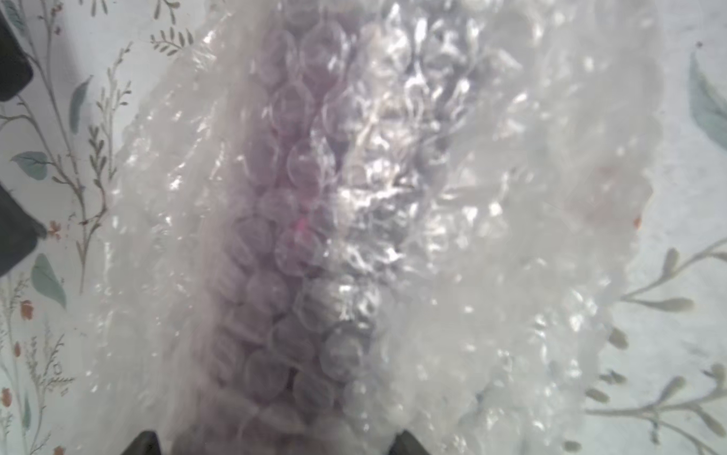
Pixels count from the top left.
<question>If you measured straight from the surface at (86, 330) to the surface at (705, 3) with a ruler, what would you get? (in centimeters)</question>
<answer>Around 23.5 cm</answer>
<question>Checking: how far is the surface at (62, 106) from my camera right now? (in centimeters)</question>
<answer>Around 15.0 cm</answer>
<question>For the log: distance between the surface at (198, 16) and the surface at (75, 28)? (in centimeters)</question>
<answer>Around 7.2 cm</answer>
